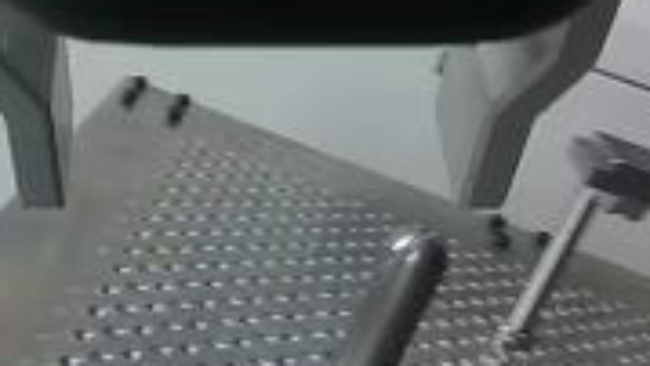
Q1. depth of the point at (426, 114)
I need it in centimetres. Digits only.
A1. 116.0

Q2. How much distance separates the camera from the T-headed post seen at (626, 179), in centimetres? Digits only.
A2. 49.1

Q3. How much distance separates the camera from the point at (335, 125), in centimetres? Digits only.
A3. 117.3

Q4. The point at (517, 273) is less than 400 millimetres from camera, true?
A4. no

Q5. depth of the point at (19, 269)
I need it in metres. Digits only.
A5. 0.447

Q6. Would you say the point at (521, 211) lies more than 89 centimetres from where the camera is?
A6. yes

